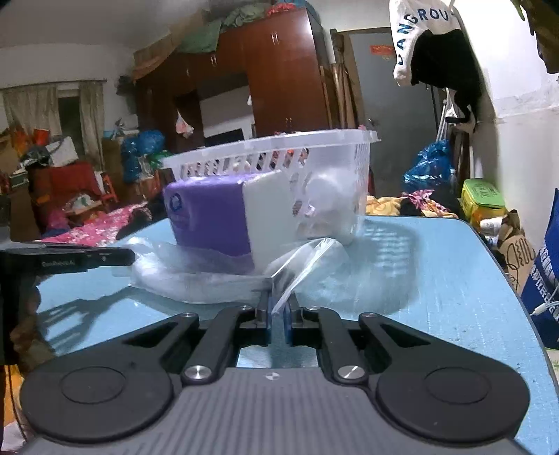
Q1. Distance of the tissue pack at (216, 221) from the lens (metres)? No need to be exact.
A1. roughly 0.22 metres

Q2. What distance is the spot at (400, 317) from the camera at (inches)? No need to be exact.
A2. roughly 7 inches

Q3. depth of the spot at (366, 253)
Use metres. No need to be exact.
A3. roughly 0.28 metres

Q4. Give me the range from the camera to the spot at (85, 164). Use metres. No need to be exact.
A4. roughly 2.58 metres

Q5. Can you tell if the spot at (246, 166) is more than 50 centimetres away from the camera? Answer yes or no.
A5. no

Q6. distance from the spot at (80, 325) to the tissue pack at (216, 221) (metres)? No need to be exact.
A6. roughly 0.18 metres

